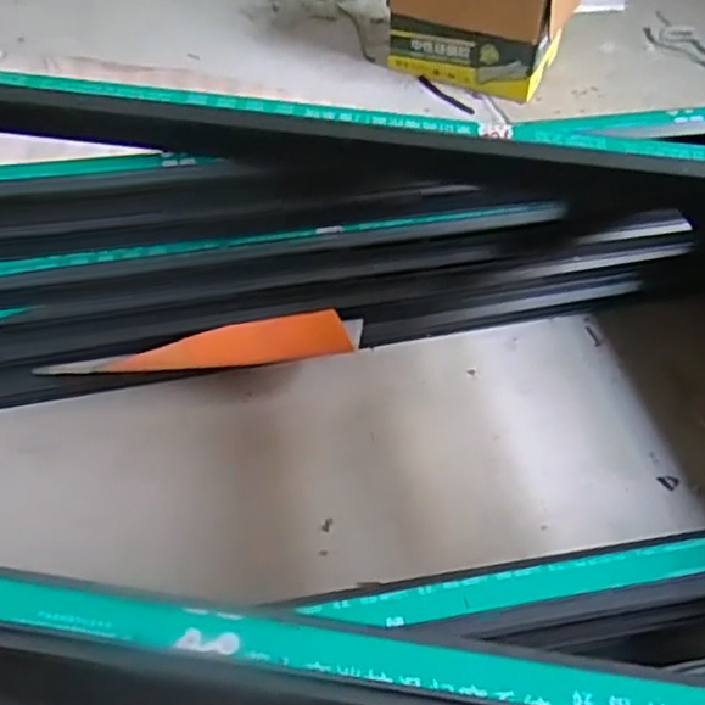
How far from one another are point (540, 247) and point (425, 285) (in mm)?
161

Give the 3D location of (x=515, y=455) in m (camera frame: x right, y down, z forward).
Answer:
(0.218, 0.138, 1.058)

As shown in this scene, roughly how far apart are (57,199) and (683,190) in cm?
73.0

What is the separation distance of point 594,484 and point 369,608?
62.2 cm

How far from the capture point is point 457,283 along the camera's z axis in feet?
3.562

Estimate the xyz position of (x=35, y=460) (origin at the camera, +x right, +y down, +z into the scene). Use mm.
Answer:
(-409, 140, 1028)

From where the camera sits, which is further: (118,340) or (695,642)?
(118,340)

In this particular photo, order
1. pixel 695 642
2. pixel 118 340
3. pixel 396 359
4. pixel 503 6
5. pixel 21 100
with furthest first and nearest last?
pixel 503 6, pixel 396 359, pixel 118 340, pixel 21 100, pixel 695 642

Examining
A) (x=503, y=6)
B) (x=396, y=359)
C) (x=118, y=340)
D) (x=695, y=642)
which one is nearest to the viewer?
(x=695, y=642)

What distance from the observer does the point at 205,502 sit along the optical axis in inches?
37.26

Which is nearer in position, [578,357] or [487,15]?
[578,357]

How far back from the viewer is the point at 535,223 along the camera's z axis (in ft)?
3.296

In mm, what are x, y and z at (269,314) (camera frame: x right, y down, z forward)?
(-109, -50, 1039)

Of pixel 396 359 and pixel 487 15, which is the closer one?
pixel 396 359

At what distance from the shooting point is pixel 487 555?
3.125ft

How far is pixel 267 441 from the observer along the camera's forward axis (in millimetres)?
1017

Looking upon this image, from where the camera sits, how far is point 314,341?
1.041 m

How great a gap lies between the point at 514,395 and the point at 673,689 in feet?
2.391

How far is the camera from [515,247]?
3.413 ft

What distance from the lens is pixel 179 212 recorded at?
95.9 centimetres

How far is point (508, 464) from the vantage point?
3.433 feet

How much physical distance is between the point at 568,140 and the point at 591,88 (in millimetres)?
1104

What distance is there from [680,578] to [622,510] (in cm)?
49.8
